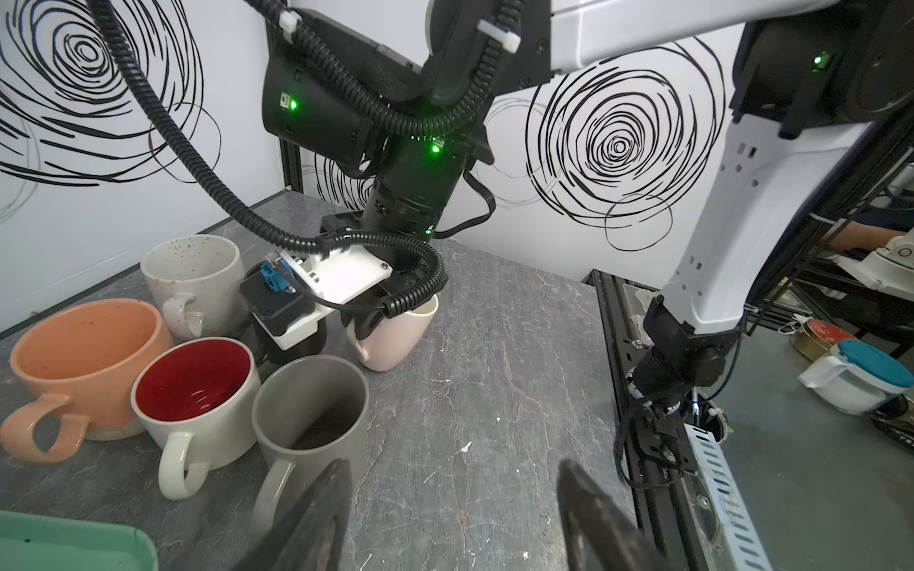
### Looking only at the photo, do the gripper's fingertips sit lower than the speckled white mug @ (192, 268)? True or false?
True.

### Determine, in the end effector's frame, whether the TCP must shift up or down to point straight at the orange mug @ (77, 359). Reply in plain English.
Move down.

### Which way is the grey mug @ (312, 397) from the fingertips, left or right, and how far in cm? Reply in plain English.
About 12.4cm to the left.

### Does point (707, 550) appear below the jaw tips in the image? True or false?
True.

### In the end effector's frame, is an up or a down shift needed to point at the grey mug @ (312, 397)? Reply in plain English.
It's down in the gripper's frame.

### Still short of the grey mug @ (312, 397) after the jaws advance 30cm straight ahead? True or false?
false

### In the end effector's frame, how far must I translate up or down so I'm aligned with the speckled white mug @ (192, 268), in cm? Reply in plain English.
You'd move 6.7cm down.

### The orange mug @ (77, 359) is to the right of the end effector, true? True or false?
false

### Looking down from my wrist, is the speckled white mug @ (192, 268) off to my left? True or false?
true

